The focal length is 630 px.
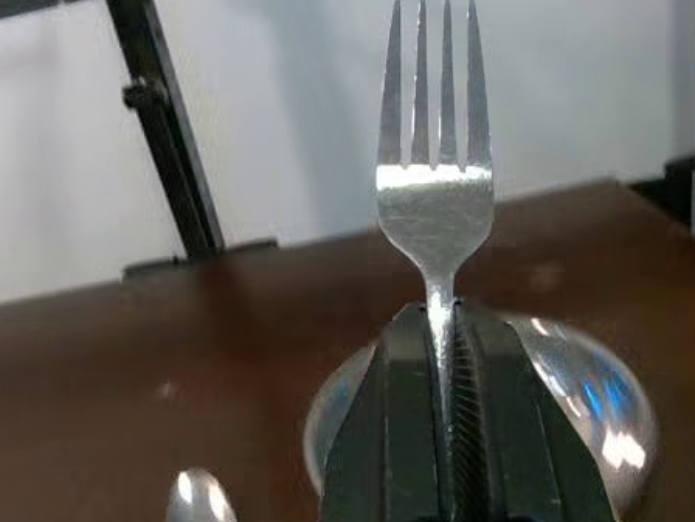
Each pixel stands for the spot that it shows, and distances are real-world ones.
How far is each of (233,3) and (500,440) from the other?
0.886 m

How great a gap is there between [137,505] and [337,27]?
2.284 ft

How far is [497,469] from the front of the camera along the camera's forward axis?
70mm

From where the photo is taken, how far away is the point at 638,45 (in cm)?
86.1

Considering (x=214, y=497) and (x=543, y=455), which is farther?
(x=214, y=497)

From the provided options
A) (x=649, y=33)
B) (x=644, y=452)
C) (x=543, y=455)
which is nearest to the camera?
(x=543, y=455)

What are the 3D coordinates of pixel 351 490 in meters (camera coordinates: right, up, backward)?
(0.000, -0.025, -0.071)

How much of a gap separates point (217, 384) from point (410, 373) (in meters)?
0.395

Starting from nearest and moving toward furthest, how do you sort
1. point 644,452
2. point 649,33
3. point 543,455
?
point 543,455, point 644,452, point 649,33

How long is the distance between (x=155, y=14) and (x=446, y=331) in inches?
31.22

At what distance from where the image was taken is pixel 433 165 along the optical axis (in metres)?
0.133

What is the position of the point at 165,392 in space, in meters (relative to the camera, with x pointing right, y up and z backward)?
(-0.132, -0.094, -0.462)

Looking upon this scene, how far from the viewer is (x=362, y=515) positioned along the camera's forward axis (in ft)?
0.222

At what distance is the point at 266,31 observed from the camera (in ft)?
2.858

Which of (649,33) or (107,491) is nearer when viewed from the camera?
(107,491)

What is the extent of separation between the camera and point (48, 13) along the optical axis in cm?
84.4

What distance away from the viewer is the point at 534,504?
6.7 cm

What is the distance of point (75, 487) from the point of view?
0.386 m

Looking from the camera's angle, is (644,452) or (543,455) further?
(644,452)

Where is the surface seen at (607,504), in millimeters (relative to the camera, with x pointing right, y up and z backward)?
(28, -26, -68)

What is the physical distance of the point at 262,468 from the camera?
363mm

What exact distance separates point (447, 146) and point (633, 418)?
0.708 feet

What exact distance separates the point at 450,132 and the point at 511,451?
7.8 centimetres
